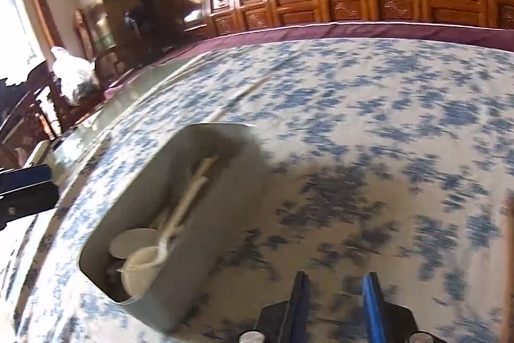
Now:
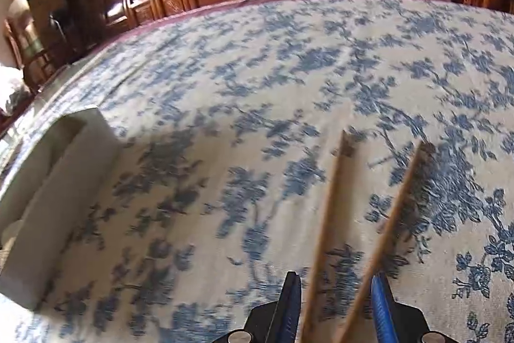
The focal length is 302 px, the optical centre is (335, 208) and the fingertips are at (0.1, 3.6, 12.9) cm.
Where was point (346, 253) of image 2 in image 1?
out of view
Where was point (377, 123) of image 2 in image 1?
out of view
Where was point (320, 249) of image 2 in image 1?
[508, 293]
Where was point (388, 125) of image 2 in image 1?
out of view
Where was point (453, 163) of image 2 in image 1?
out of view
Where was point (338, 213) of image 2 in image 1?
out of view
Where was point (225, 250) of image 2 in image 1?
[431, 291]
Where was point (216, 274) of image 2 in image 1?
[425, 312]
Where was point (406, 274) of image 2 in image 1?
out of view
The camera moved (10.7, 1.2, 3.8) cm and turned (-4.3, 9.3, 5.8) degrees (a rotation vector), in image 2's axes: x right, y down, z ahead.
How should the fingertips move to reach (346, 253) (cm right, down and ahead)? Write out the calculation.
In image 1: out of view, so can't triangulate
Estimated depth ≈ 17.0 cm
Right of the camera = (x - centre x) * depth / focal length = (346 - 335) * 17.0 / 302 = 0.6 cm
Down from the camera = (y - centre y) * depth / focal length = (253 - 208) * 17.0 / 302 = 2.5 cm
Offset = (right, down, depth) - fingertips = (0.6, 2.5, 17.0) - (0.1, 3.6, 12.9) = (0.5, -1.1, 4.1) cm
Between the fingers? no
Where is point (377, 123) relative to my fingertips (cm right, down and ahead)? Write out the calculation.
In image 1: out of view, so can't triangulate
Estimated depth ≈ 23.3 cm
Right of the camera ≈ 3.3 cm
Down from the camera ≈ -6.8 cm
Offset = (right, down, depth) - fingertips = (3.3, -6.8, 23.3) - (0.1, 3.6, 12.9) = (3.2, -10.4, 10.4) cm
Between the fingers? no
